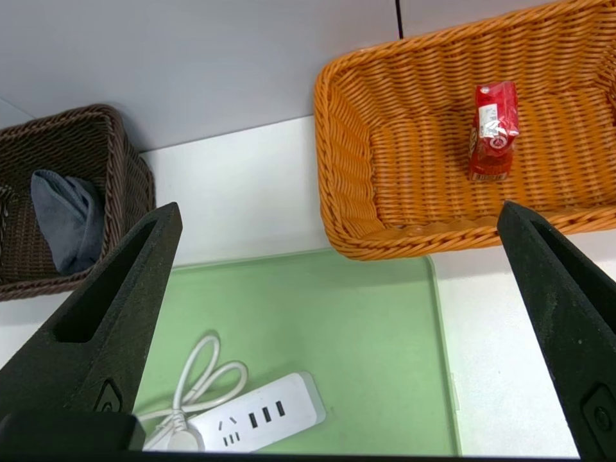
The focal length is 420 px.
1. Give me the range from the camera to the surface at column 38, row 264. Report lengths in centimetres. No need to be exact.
53 centimetres
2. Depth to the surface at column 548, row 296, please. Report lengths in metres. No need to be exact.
0.09 metres
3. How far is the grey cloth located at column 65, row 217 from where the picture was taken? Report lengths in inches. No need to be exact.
18 inches
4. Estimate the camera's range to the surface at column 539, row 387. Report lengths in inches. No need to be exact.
14 inches
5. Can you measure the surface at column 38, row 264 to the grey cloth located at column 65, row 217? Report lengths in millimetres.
112 millimetres
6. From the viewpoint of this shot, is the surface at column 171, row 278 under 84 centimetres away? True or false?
True
